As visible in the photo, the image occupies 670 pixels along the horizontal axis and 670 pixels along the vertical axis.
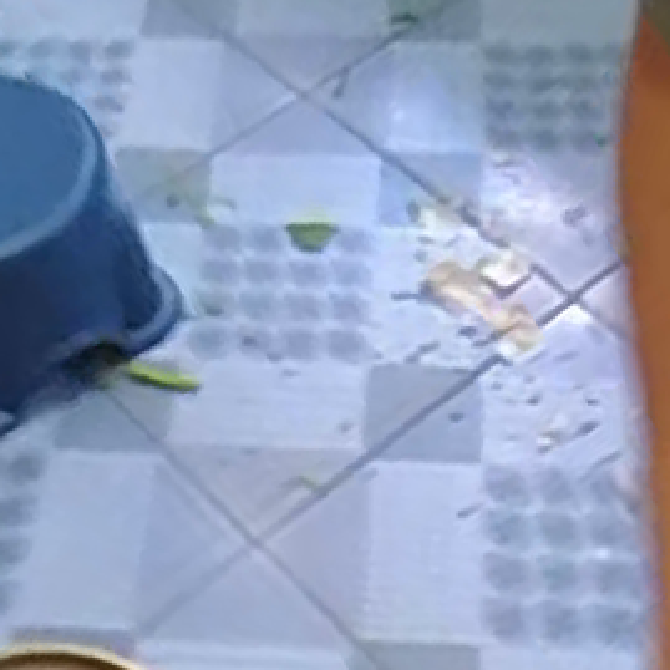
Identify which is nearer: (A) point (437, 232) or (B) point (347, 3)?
(A) point (437, 232)

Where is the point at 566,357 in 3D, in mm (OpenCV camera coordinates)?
(160, 15, 1136)

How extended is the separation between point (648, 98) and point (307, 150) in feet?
2.675

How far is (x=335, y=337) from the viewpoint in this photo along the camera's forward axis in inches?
45.54

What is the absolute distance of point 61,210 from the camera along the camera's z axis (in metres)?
1.065

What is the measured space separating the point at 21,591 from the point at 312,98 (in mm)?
477

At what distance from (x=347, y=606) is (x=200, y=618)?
92mm

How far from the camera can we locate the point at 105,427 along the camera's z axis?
1121 millimetres

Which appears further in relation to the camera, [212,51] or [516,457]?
[212,51]

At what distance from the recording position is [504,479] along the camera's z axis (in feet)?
3.559

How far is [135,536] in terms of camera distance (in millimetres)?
1068

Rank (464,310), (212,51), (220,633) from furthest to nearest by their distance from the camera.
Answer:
(212,51)
(464,310)
(220,633)

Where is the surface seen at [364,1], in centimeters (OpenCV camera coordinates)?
(2.6, -28.8, 139.6)

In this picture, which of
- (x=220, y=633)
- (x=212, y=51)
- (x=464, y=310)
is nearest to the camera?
(x=220, y=633)

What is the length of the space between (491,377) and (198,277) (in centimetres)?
23.4

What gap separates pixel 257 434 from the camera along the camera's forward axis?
43.55 inches

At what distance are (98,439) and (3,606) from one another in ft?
0.432

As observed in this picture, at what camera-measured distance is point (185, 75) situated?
1326 mm

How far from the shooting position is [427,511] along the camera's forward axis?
3.524 feet

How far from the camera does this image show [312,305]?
117.9cm

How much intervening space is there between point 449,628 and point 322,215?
1.140ft

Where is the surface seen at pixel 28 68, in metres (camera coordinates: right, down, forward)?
(-0.255, -0.222, 1.345)
